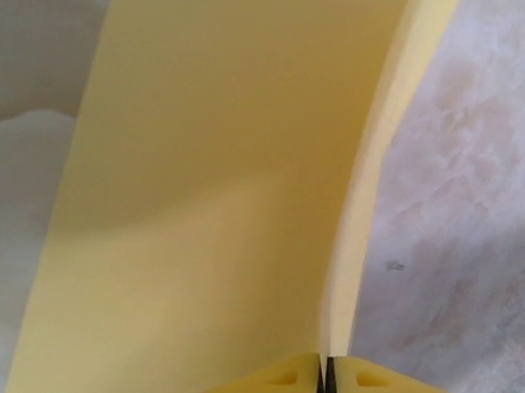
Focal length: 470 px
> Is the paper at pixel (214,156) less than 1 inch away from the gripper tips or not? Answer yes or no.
No
